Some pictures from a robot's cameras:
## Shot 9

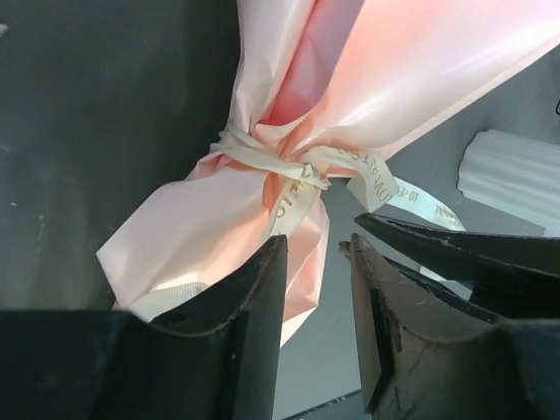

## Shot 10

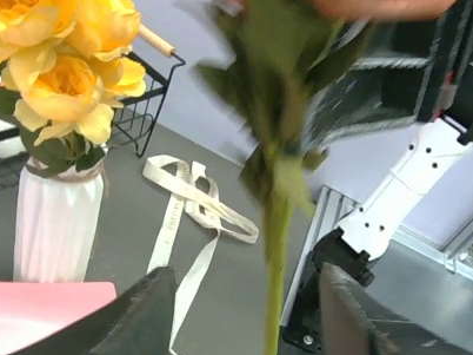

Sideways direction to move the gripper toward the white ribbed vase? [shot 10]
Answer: Left
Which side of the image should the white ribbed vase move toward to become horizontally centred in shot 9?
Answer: Left
